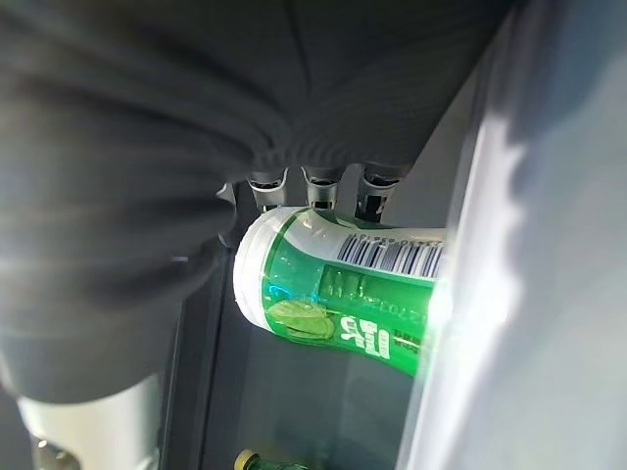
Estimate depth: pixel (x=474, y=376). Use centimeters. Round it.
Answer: 9 cm.
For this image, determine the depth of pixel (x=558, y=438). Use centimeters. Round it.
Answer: 8 cm.
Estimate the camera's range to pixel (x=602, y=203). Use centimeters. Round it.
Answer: 7 cm.
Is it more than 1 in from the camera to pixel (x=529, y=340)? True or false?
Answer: True.
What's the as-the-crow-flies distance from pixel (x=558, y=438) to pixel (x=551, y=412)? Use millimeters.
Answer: 6 mm.
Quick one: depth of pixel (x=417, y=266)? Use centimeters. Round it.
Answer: 11 cm.
